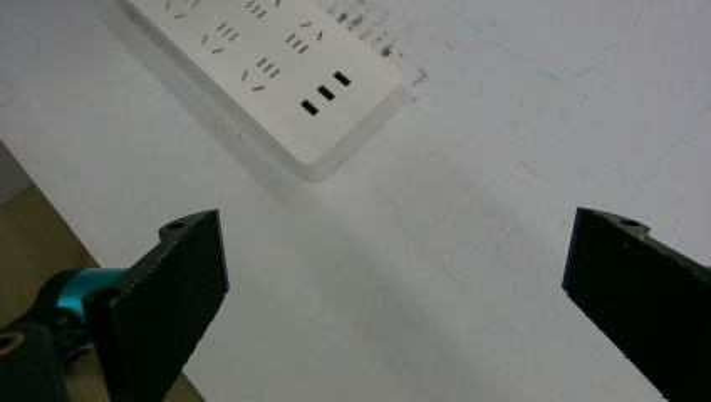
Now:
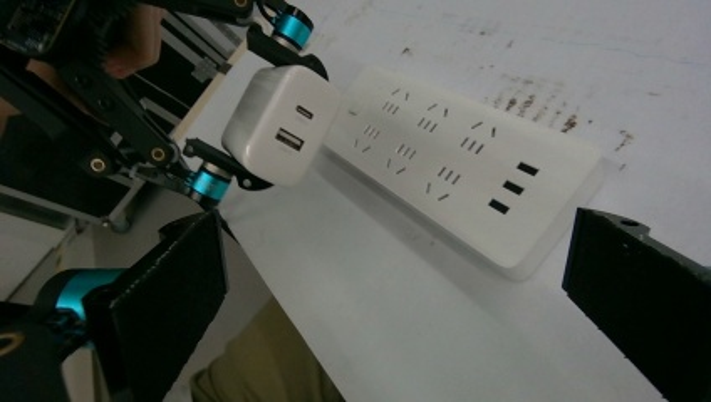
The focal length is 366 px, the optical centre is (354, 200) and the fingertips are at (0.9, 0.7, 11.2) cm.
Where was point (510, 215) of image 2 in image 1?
[318, 117]
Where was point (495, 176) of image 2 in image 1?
[312, 79]
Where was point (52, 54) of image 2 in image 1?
out of view
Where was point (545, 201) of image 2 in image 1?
[350, 111]
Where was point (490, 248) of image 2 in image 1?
[294, 145]
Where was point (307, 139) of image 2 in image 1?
out of view
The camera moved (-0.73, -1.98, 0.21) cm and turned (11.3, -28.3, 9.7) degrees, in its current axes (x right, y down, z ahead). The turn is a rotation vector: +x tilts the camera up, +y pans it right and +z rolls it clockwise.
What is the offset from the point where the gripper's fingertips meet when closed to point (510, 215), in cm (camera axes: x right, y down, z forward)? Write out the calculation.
Same point in image 1: (318, 117)
Lens distortion: small
With the camera's turn undone = (318, 117) rotated by (-11.3, 28.3, -9.7) degrees = (497, 180)
Parallax in y = 180 - 215 = -35 px
Pixels from centre = 180 - 200 = -20 px
Depth = (focal length · move down - pixels from centre · move ahead) / parallax = (366 · (-1.98) - (-20) · 0.21) / (-35) = (-724.68 - (-4.2)) / (-35) = -720.48 / (-35) = 20.6 cm
Right of the camera = (x - centre x) · depth / focal length = (510 - 354) · 20.6 / 366 = 8.8 cm
Down from the camera = (y - centre y) · depth / focal length = (215 - 200) · 20.6 / 366 = 0.8 cm
From the fingertips = (right, down, depth) - fingertips = (8.8, 0.8, 20.6) - (0.9, 0.7, 11.2) = (7.9, 0.1, 9.4) cm
Between the fingers? no
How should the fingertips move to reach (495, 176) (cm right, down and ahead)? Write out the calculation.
Same point in image 1: (312, 79)
Lens distortion: small
With the camera's turn undone = (312, 79) rotated by (-11.3, 28.3, -9.7) degrees = (483, 145)
Parallax in y = 145 - 176 = -31 px
Pixels from centre = 145 - 200 = -55 px
Depth = (focal length · move down - pixels from centre · move ahead) / parallax = (366 · (-1.98) - (-55) · 0.21) / (-31) = (-724.68 - (-11.55)) / (-31) = -713.13 / (-31) = 23.0 cm
Right of the camera = (x - centre x) · depth / focal length = (495 - 354) · 23.0 / 366 = 8.9 cm
Down from the camera = (y - centre y) · depth / focal length = (176 - 200) · 23.0 / 366 = -1.5 cm
From the fingertips = (right, down, depth) - fingertips = (8.9, -1.5, 23.0) - (0.9, 0.7, 11.2) = (8.0, -2.2, 11.8) cm
Between the fingers? no
